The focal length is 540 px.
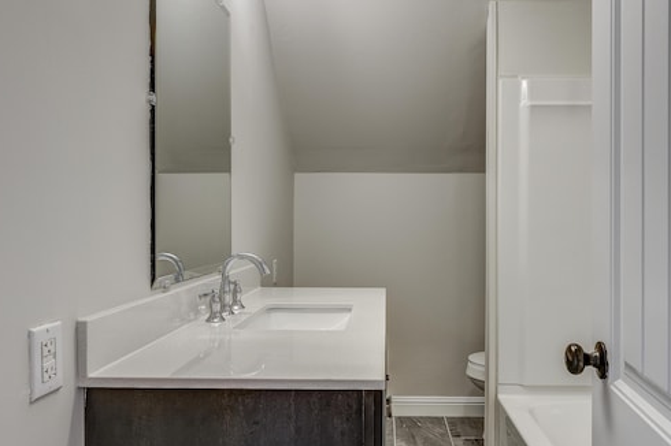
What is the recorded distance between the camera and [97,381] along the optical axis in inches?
42.8

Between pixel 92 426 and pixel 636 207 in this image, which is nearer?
pixel 636 207

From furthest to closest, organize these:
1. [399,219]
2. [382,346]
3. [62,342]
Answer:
[399,219], [382,346], [62,342]

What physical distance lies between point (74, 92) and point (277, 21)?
1837mm

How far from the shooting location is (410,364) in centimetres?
337

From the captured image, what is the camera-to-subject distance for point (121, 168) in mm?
1282

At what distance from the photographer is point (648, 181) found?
0.80 m

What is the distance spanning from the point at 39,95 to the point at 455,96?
236cm

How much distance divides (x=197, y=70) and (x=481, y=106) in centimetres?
175

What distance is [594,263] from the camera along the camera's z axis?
1.04 metres

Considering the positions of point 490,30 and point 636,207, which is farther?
point 490,30

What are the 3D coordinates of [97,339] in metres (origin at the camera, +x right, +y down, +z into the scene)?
(-0.48, 0.24, 1.12)

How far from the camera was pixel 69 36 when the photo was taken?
3.53ft

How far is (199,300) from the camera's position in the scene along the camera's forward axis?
5.74 feet

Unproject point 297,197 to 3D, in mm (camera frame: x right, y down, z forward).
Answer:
(-232, -159, 3442)

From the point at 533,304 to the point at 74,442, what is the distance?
2014 millimetres

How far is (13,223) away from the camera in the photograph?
2.98 feet

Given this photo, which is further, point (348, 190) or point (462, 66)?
point (348, 190)

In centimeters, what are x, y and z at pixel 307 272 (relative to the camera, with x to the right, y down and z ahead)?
(-17, 32, 345)

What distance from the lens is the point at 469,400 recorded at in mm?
3272

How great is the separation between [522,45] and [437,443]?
6.80 feet

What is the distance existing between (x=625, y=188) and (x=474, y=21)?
78.3 inches

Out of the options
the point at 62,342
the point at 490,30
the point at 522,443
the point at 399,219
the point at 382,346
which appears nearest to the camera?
the point at 62,342
